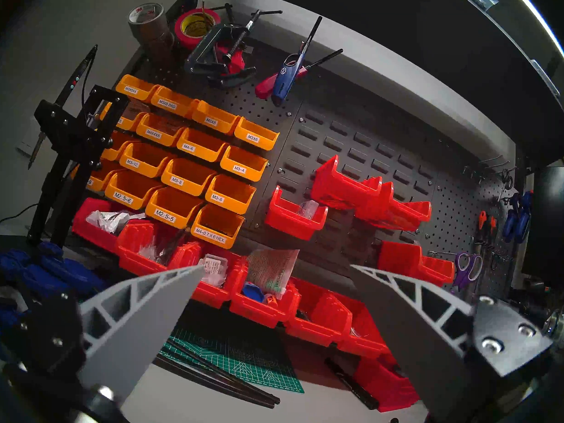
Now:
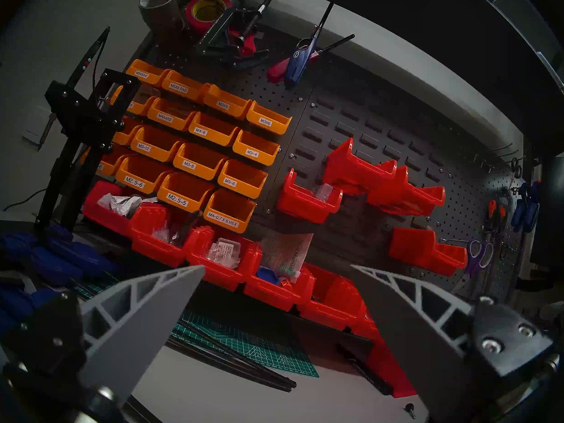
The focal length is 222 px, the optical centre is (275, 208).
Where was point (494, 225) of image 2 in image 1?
[484, 237]
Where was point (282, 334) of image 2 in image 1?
[270, 349]
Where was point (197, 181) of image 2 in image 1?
[185, 197]
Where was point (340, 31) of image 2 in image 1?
[330, 43]
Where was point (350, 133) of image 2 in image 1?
[338, 148]
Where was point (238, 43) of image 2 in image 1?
[226, 61]
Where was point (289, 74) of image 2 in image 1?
[277, 91]
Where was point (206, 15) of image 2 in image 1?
[195, 30]
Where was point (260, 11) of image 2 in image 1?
[247, 27]
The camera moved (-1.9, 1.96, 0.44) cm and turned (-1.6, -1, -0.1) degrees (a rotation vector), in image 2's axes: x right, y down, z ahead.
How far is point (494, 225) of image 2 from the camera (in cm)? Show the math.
Same point in image 1: (484, 237)
Lens distortion: too large to triangulate
Depth by eye ≈ 58.1 cm
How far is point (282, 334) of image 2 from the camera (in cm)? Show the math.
Same point in image 1: (270, 349)
Lens distortion: too large to triangulate
Depth by eye ≈ 45.7 cm
